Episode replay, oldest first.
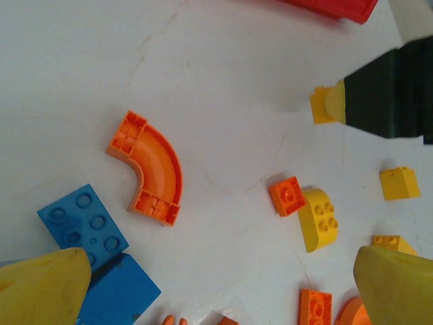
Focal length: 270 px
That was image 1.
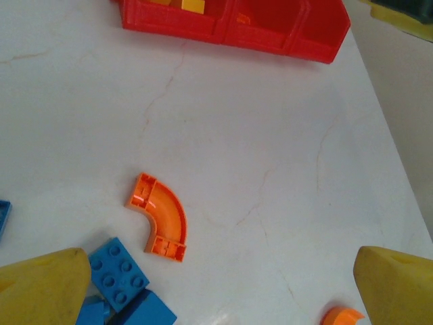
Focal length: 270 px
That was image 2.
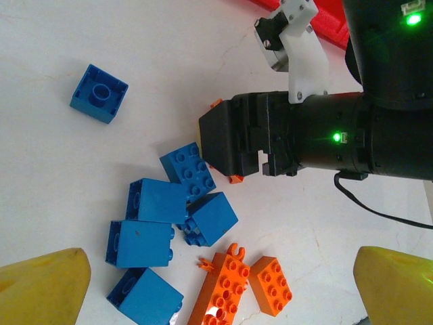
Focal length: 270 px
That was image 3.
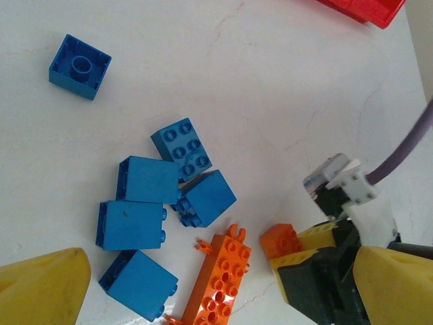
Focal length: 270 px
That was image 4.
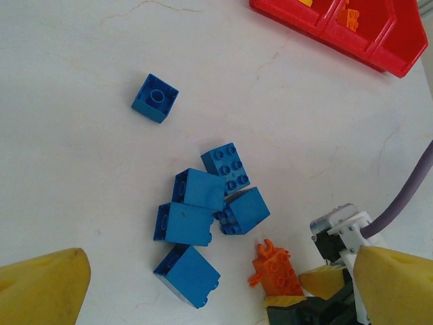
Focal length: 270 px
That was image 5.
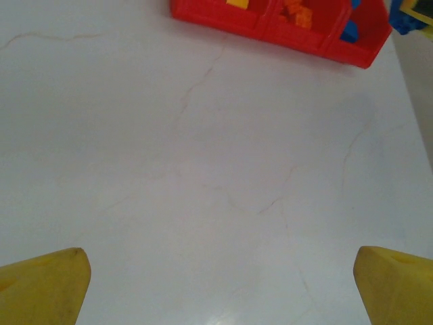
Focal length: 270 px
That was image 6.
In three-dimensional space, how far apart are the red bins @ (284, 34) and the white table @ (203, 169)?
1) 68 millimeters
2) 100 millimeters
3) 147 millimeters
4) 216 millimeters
4) 216 millimeters

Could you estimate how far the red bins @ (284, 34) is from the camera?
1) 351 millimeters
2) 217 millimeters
1) 351 millimeters

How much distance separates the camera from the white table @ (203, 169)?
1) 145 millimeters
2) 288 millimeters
2) 288 millimeters

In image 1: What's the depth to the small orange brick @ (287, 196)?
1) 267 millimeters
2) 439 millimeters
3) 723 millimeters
1) 267 millimeters

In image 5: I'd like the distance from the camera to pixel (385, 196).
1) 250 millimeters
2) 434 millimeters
2) 434 millimeters

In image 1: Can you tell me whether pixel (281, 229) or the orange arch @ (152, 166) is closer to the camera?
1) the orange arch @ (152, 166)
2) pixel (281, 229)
1) the orange arch @ (152, 166)

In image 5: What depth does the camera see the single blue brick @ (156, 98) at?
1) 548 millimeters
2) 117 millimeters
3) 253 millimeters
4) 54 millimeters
3) 253 millimeters

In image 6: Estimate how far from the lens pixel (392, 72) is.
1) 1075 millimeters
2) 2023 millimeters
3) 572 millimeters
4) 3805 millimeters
3) 572 millimeters

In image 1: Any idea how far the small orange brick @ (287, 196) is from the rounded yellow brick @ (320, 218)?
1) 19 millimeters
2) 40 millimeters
2) 40 millimeters

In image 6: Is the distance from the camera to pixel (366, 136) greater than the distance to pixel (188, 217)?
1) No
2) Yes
2) Yes

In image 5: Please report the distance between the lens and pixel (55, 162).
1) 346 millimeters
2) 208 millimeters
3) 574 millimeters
2) 208 millimeters

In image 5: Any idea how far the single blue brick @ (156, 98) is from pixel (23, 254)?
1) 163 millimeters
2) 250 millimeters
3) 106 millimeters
1) 163 millimeters

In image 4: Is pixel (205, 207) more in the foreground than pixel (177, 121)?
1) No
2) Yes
2) Yes

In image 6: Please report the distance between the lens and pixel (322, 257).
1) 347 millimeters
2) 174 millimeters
1) 347 millimeters

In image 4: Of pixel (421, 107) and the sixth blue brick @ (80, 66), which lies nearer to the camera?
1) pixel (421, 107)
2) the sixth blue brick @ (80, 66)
2) the sixth blue brick @ (80, 66)

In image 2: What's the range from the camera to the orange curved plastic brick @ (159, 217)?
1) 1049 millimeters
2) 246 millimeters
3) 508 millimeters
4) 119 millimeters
2) 246 millimeters

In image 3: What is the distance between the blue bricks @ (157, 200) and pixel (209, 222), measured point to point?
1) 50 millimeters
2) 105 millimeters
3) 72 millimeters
1) 50 millimeters

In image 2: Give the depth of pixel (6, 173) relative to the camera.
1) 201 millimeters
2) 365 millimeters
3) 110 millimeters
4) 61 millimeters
1) 201 millimeters

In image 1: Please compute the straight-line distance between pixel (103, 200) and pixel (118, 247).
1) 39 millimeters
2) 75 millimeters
1) 39 millimeters

